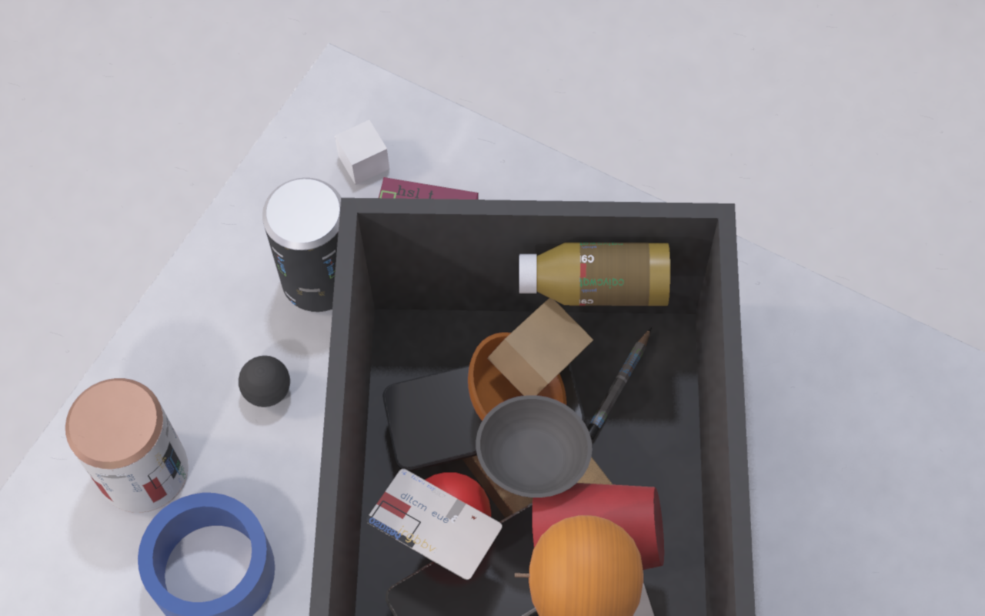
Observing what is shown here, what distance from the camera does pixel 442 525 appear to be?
113.7 centimetres

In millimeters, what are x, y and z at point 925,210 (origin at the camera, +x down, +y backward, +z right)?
(-143, -2304, 635)

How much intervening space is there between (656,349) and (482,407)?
0.205 m

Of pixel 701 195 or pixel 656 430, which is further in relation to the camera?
pixel 701 195

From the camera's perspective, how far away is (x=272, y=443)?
129.4 cm

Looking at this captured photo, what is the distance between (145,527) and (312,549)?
0.136m

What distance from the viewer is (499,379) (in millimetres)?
1237

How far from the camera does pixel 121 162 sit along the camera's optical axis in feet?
7.737

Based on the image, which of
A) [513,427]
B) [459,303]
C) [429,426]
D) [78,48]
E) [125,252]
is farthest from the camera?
[78,48]

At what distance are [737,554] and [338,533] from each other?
0.279 metres

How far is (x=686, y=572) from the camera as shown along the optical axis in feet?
4.063

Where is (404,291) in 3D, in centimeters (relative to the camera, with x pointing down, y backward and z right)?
(-1.4, -131.2, -7.4)

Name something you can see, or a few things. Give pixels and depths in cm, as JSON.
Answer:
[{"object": "card", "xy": [434, 523], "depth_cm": 113.6}, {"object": "ball", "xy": [264, 381], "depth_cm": 127.4}]

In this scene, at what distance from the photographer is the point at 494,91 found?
7.892 ft

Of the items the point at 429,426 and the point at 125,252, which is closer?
the point at 429,426

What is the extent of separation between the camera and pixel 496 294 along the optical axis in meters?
1.313

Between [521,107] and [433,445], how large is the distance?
1.227m

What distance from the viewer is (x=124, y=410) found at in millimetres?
1190
